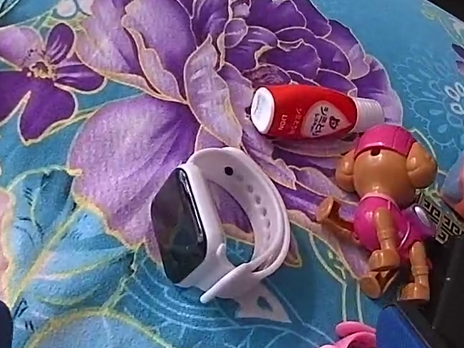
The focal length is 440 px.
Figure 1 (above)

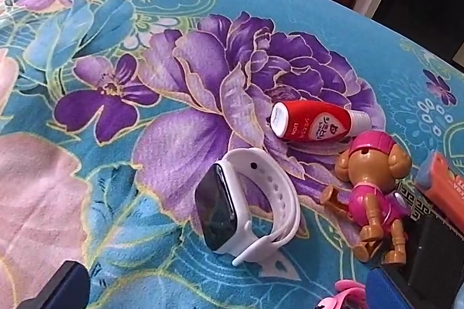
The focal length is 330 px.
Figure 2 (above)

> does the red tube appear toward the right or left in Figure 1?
right
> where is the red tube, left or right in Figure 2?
right
